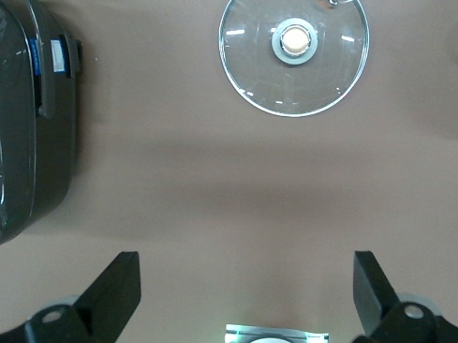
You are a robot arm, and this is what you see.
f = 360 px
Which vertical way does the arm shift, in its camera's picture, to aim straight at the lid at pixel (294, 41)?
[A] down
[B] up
[B] up
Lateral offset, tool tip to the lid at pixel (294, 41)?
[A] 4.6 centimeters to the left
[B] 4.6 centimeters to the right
[B] 4.6 centimeters to the right
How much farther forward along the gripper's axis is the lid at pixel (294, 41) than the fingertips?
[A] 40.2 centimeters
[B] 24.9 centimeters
[A] 40.2 centimeters
